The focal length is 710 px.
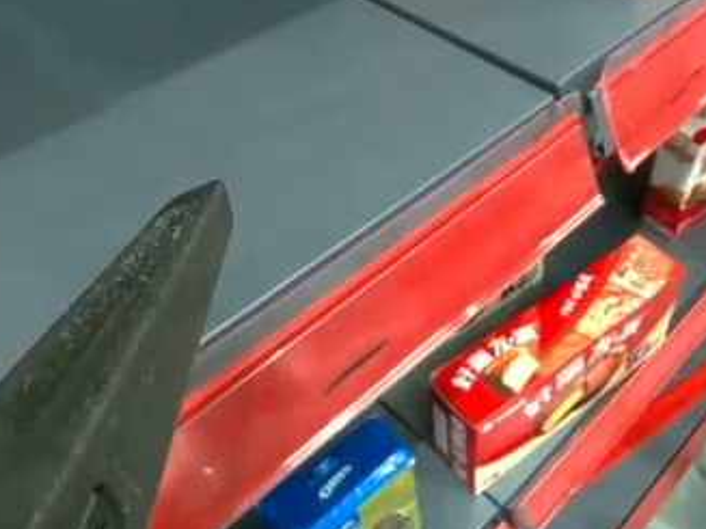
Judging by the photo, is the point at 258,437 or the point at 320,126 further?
the point at 320,126

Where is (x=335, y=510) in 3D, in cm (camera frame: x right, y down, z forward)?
(-0.9, 15.6, 46.7)

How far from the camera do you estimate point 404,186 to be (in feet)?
0.769

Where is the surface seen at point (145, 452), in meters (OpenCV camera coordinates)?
(-0.026, 0.024, 0.097)

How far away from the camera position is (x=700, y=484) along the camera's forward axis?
101.8 cm

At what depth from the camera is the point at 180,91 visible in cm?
28.1

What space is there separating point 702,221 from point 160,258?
78.2 centimetres

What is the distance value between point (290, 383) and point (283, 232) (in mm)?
46

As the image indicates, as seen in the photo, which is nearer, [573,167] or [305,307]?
[305,307]

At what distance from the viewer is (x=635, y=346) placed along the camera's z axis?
0.626 metres

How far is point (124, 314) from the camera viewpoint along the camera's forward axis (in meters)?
0.098

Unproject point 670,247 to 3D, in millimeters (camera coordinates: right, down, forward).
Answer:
(346, -19, 747)

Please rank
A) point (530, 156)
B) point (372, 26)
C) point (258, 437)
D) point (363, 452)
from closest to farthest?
point (258, 437)
point (530, 156)
point (372, 26)
point (363, 452)

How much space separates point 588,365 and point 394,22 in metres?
0.381

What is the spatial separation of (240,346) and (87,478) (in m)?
0.119

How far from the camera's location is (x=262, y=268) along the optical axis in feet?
0.706

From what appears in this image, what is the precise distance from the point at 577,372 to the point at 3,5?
0.459 m

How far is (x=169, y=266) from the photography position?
10.7cm

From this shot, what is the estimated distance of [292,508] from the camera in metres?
0.470

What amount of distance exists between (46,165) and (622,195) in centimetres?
65.8

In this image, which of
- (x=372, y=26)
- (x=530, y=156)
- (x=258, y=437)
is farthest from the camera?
(x=372, y=26)

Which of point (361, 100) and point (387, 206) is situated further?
point (361, 100)

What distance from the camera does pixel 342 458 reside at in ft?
1.585
